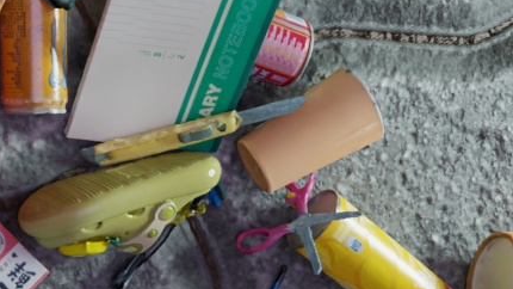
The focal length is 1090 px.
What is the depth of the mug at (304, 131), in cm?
103.3
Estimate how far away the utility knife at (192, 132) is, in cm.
99.9
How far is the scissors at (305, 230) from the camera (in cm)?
103.1
